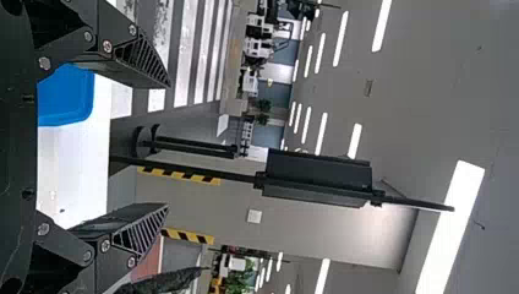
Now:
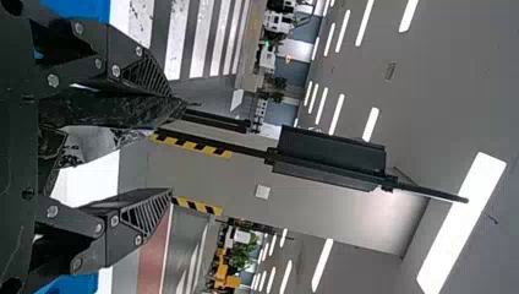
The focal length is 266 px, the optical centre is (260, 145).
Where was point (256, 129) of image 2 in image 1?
[243, 152]
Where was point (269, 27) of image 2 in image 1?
[250, 53]
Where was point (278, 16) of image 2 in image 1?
[257, 42]
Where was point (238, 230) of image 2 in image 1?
[232, 258]
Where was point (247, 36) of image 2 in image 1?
[229, 63]
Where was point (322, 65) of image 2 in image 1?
[303, 86]
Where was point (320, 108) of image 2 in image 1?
[305, 127]
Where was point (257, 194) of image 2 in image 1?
[249, 219]
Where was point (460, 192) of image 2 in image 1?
[446, 201]
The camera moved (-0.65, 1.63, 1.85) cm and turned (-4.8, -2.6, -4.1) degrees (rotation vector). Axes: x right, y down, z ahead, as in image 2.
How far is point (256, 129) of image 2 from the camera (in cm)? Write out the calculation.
In image 1: (243, 152)
Lens distortion: small
Without the rotation = (243, 152) rotated by (4.8, 2.6, 4.1) degrees = (255, 129)
Shift in x = 255 − 256 = -1 px, too small to triangulate
Depth ≈ 1140.6 cm
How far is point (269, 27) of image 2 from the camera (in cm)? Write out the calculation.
In image 1: (250, 53)
Lens distortion: small
Without the rotation = (250, 53) rotated by (4.8, 2.6, 4.1) degrees = (270, 27)
Shift in x = 270 − 269 = 1 px, too small to triangulate
Depth ≈ 800.4 cm
